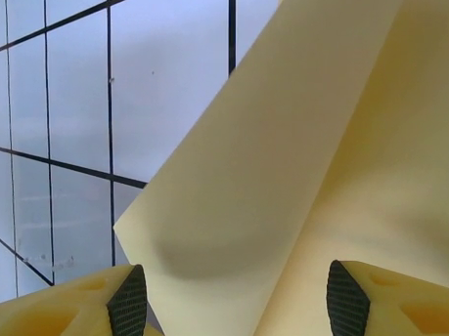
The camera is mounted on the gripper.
sideways offset of the yellow paper sheet at [212, 229] from fingertips: 0.6 cm left
remaining stroke from the jaw tips to the yellow paper sheet at [212, 229]: 0.6 cm
the yellow paper sheet at [212, 229] up/down offset (gripper frame): 1.1 cm up
